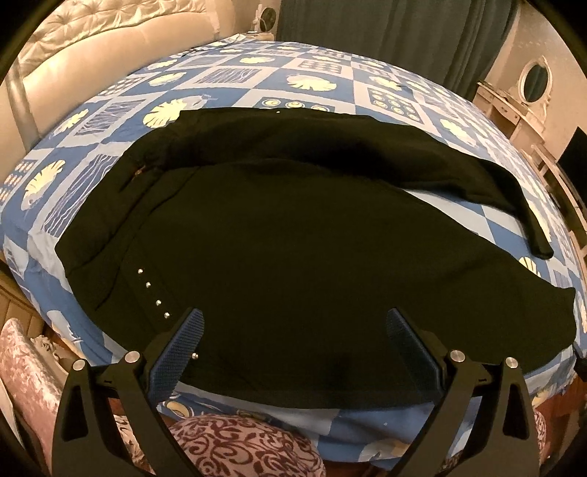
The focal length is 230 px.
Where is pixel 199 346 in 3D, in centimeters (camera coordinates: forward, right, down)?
(13.3, -6.4, 6.7)

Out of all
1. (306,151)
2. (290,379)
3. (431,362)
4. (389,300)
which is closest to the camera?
(431,362)

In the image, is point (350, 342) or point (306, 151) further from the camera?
point (306, 151)

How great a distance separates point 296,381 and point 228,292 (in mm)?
78

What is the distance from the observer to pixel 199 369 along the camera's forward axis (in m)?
0.12

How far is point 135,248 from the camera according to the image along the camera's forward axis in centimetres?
16.3

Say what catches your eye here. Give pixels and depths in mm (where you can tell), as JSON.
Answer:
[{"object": "tufted cream headboard", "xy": [73, 48]}, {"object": "blue quilt", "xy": [330, 66], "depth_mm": 633}, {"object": "oval mirror", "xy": [535, 79]}]

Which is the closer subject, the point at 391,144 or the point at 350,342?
the point at 350,342

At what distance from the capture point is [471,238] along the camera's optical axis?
0.22 m

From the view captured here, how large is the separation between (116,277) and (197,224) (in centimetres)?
8.8

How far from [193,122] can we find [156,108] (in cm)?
19.3

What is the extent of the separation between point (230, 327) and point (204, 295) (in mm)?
31

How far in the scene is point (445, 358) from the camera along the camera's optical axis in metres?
0.06

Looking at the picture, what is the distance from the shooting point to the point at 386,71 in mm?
800

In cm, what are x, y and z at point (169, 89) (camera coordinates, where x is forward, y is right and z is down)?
(41.5, -32.6, -41.4)

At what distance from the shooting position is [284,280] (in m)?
0.17

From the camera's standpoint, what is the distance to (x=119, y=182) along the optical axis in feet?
0.66

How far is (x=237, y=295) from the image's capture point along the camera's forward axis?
0.16 meters
